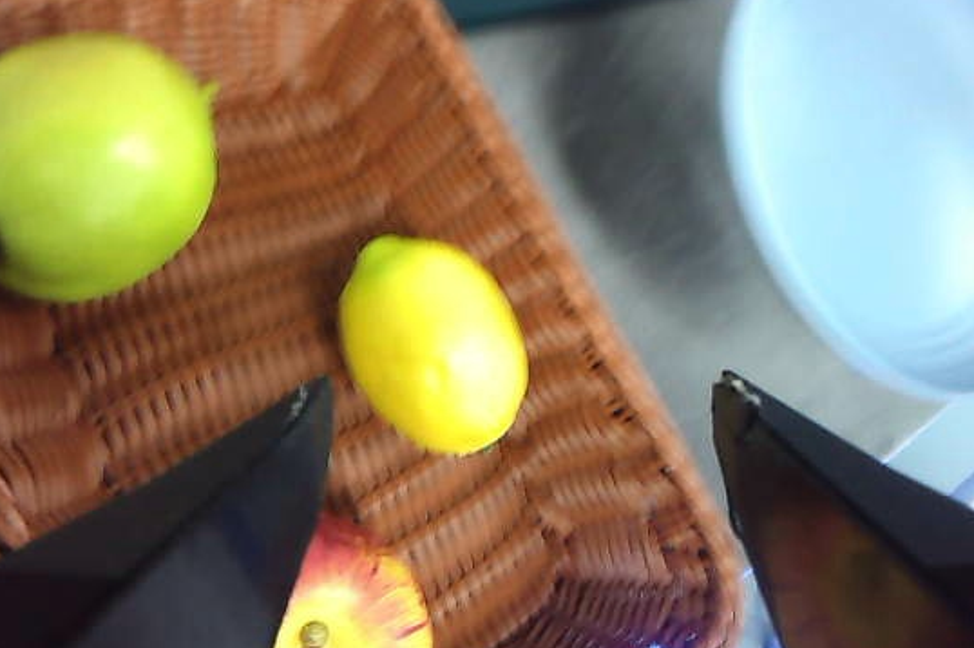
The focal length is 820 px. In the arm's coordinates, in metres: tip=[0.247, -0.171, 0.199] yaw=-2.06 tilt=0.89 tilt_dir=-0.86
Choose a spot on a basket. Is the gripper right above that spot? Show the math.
Basket: pixel (603, 400)
Going straight down, the gripper lands at: (307, 531)
Error right in the picture: about 0.092 m
Error up in the picture: about 0.042 m
Picture right, in the arm's axes = (cos(yaw), sin(yaw)) = (cos(-2.06), sin(-2.06)) = (-0.470, -0.883)
Picture up, in the arm's axes = (-sin(yaw), cos(yaw)) = (0.883, -0.470)
Move = error right * picture right + error up * picture up = 0.092 * (-0.470, -0.883) + 0.042 * (0.883, -0.470) = (-0.006, -0.101) m
Goal = tip + move = (0.247, -0.171) + (-0.006, -0.101) = (0.241, -0.272) m
Distance to move = sqrt((-0.006)^2 + (-0.101)^2) = 0.101 m
Lined up (within 0.02 m)? 0.101 >= 0.02, so no
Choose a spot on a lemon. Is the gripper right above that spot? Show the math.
Lemon: pixel (435, 346)
Going straight down, the gripper lands at: (307, 531)
Error right in the picture: about 0.023 m
Error up in the picture: about 0.050 m
Picture right, in the arm's axes = (cos(yaw), sin(yaw)) = (cos(-2.06), sin(-2.06)) = (-0.470, -0.883)
Picture up, in the arm's axes = (-sin(yaw), cos(yaw)) = (0.883, -0.470)
Move = error right * picture right + error up * picture up = 0.023 * (-0.470, -0.883) + 0.050 * (0.883, -0.470) = (0.033, -0.044) m
Goal = tip + move = (0.247, -0.171) + (0.033, -0.044) = (0.280, -0.215) m
Distance to move = sqrt(0.033^2 + (-0.044)^2) = 0.055 m
Lined up (within 0.02 m)? 0.055 >= 0.02, so no
